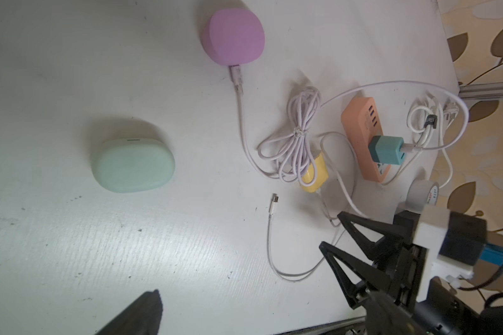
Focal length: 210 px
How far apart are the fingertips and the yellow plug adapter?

approximately 9.1 in

